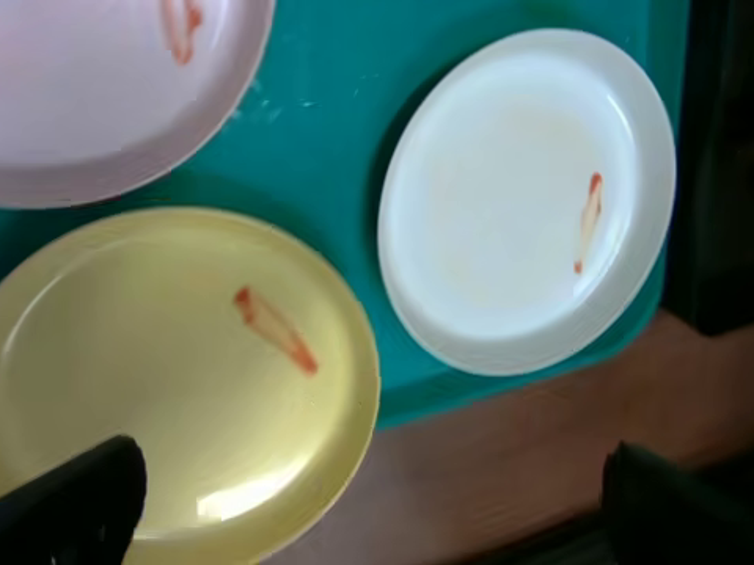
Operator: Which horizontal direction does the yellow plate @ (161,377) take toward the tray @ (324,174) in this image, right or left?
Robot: right
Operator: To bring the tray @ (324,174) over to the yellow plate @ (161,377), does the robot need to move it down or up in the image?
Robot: down
